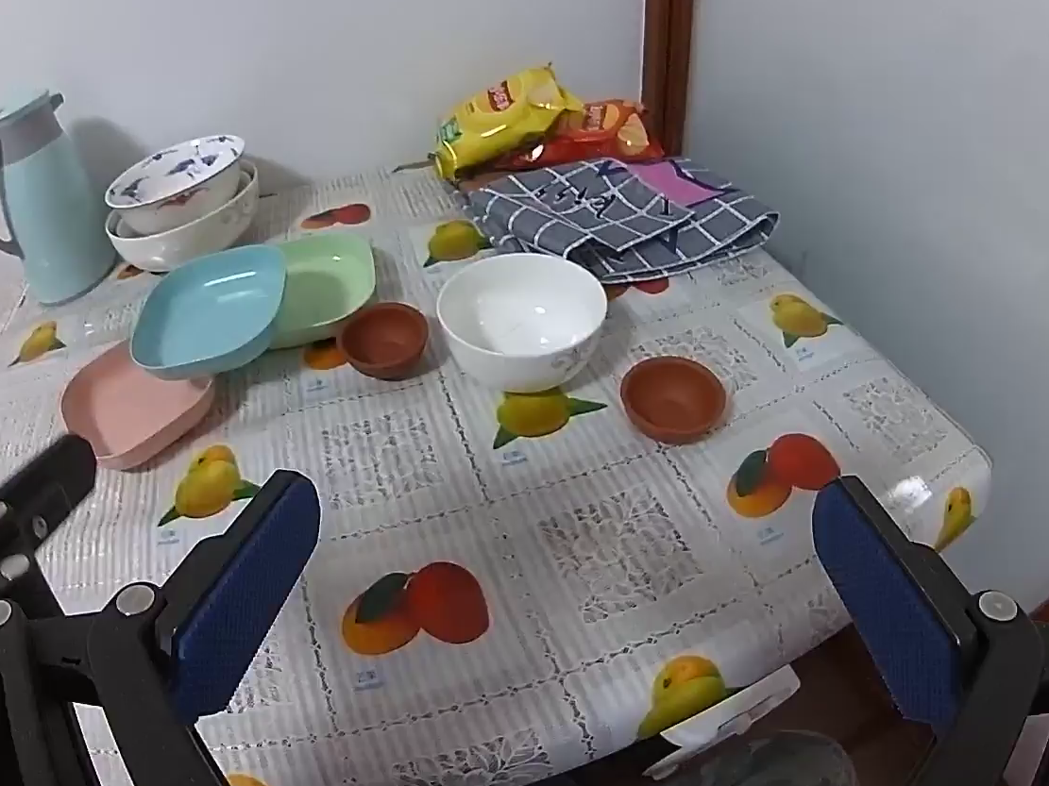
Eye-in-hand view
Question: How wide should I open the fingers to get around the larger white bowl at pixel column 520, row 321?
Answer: 11.5 cm

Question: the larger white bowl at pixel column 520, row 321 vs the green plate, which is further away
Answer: The green plate

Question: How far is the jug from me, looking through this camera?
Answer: 49.9 cm

